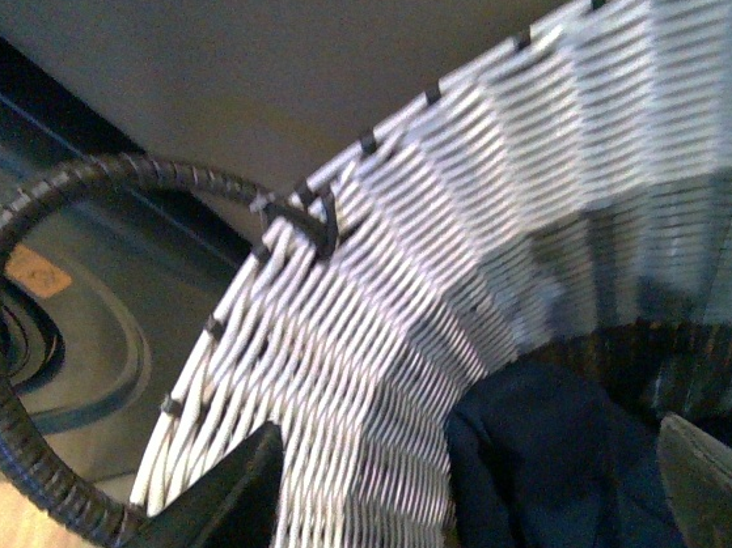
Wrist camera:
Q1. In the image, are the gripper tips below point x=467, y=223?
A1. Yes.

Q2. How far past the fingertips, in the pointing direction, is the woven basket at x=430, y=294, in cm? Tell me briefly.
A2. Roughly 19.4 centimetres.

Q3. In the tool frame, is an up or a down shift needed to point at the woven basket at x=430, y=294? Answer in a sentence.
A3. Move the gripper down.

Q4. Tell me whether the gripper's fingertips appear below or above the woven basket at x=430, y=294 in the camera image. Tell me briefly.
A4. In the camera image, the gripper's fingertips are below the woven basket at x=430, y=294.

